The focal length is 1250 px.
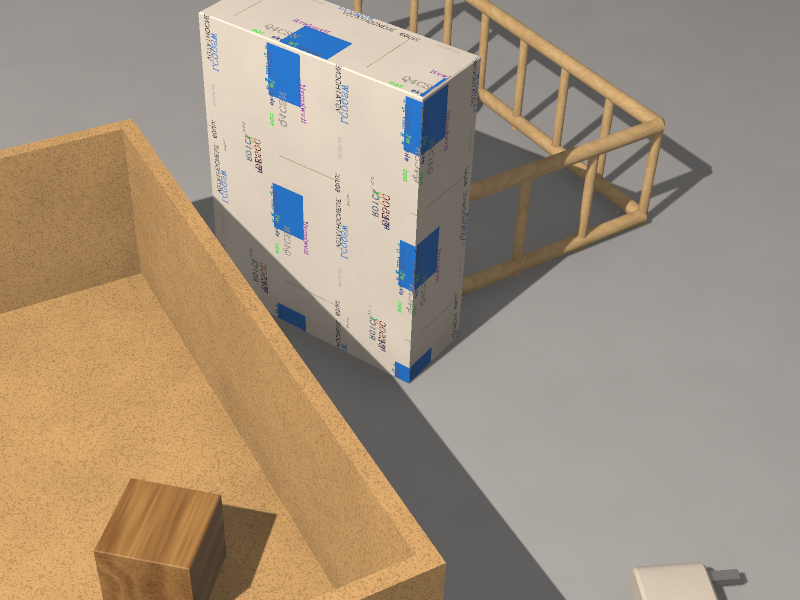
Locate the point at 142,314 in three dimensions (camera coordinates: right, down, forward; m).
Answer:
(-0.172, 0.010, 0.832)

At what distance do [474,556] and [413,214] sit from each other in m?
0.19

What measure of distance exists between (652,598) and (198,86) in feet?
2.03

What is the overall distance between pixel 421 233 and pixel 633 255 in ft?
0.79

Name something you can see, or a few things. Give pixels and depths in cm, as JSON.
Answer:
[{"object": "box", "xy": [342, 172], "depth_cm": 72.5}]

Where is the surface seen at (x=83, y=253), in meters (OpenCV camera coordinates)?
(-0.211, -0.031, 0.832)

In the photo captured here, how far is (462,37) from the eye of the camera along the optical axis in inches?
45.27

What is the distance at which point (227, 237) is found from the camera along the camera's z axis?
82.4 cm

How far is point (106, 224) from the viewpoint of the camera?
827mm

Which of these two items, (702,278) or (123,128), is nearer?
(123,128)

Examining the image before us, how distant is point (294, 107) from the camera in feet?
2.36

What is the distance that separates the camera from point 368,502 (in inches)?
22.58

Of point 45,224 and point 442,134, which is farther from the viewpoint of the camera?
point 45,224

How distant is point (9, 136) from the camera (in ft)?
3.27

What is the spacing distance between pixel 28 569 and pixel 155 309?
8.66 inches

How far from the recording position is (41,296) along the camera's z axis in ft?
2.74

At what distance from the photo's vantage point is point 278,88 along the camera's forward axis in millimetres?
720

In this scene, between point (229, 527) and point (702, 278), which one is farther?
point (702, 278)
